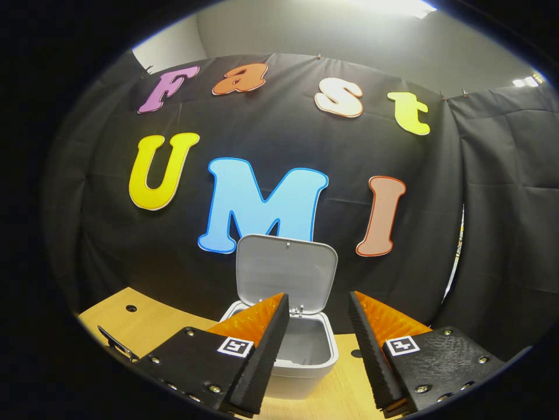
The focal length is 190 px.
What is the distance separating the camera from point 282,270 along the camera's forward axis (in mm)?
331

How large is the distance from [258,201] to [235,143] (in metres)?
0.21

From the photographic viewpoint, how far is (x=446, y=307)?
37.6cm

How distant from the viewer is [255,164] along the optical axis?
20.02 inches

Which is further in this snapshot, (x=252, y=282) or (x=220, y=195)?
(x=220, y=195)

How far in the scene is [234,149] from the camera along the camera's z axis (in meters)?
0.51

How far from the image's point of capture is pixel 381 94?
0.55m

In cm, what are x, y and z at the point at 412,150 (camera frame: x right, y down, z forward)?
(47.4, -26.2, 52.4)

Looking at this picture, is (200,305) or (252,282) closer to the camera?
(252,282)

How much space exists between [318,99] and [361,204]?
443 mm

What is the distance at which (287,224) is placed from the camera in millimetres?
499

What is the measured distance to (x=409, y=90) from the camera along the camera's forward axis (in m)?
0.55

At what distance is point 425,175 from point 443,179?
0.287ft

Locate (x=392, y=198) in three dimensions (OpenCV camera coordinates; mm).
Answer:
(359, -45, 515)

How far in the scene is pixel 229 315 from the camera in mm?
310

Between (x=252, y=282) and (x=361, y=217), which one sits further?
(x=361, y=217)

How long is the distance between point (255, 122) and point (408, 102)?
2.166ft

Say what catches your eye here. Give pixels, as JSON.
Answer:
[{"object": "bin", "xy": [308, 349]}]
